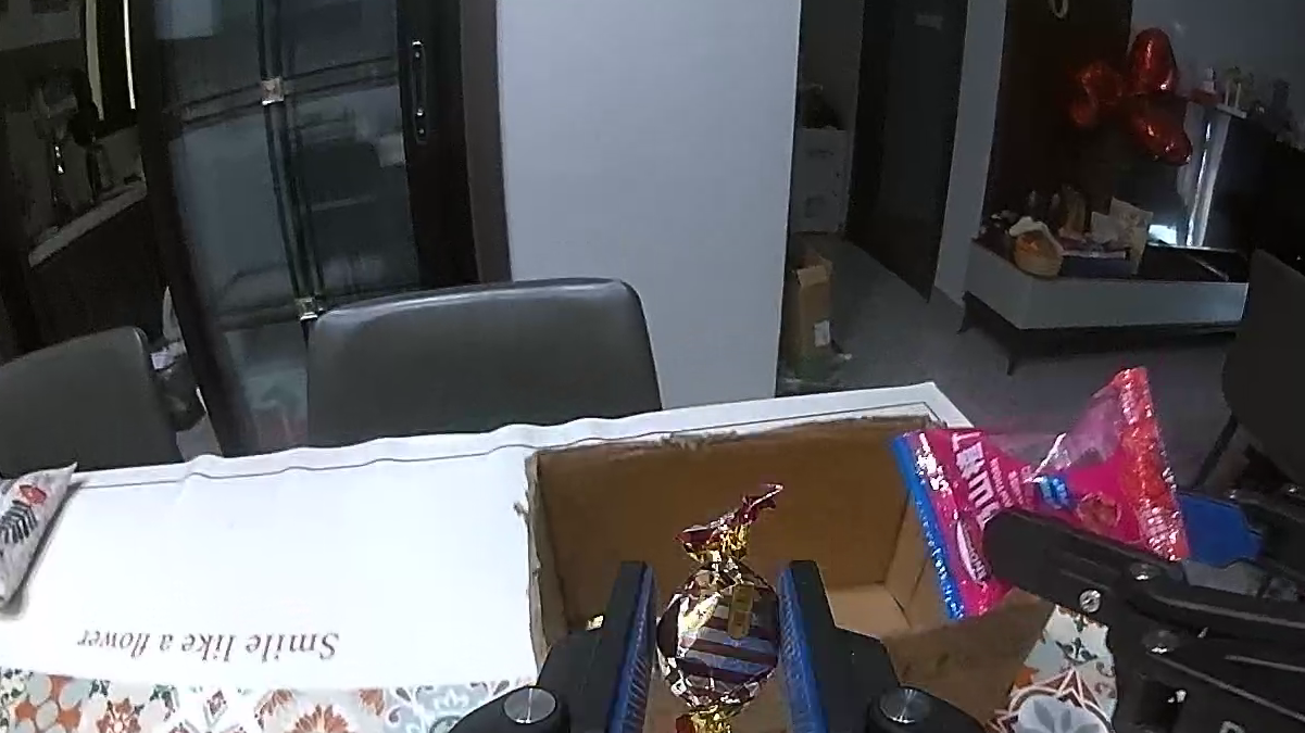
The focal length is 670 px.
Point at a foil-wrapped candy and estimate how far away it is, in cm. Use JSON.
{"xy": [720, 621], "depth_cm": 11.8}
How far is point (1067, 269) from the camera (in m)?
2.11
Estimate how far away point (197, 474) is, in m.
0.53
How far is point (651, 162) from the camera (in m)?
1.27
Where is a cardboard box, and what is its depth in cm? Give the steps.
Location: (805, 342)
Edge pixels: (806, 249), (806, 373)
Apparent span = 373 - 249 = 124 px
Real span ≈ 30.4 cm
Distance = focal length × real span / apparent span = 670 × 30.4 / 124 = 164.3 cm
